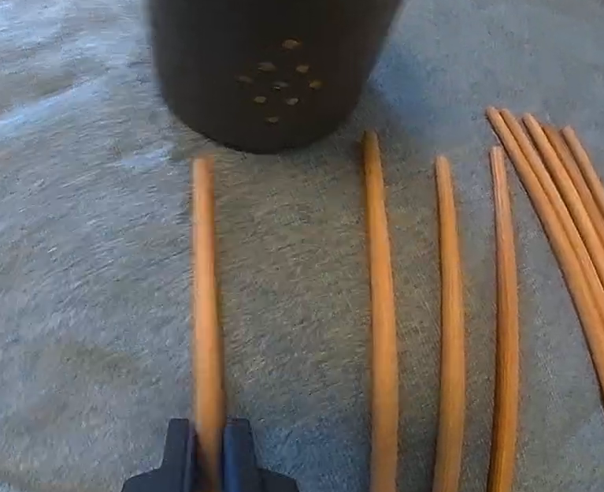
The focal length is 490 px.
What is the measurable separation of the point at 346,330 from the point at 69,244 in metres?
0.09

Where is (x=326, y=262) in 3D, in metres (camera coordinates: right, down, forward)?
(0.007, 0.005, 0.143)

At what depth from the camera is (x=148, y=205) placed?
14.0 cm

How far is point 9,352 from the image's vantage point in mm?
116

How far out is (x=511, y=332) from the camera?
0.466ft

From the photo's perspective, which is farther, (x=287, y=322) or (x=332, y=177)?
(x=332, y=177)

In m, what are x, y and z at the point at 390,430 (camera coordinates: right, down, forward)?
(0.026, 0.049, 0.124)

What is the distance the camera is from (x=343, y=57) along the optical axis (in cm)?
12.0

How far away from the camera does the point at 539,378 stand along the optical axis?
141 mm

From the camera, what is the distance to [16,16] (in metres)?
0.17

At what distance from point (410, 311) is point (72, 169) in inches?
4.45

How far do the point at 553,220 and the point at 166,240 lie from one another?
5.30 inches

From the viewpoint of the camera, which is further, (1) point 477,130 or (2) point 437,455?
(1) point 477,130

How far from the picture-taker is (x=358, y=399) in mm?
129

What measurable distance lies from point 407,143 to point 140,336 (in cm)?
10.9

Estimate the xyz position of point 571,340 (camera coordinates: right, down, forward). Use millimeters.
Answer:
(95, 29, 148)

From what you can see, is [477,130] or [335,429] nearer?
[335,429]

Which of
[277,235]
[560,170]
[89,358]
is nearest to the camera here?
[89,358]

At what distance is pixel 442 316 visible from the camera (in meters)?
0.14

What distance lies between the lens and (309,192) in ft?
0.49

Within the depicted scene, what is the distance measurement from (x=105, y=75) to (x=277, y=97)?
0.07 meters

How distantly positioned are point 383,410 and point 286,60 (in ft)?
0.31

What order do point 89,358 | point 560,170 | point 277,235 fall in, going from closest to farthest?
point 89,358
point 277,235
point 560,170
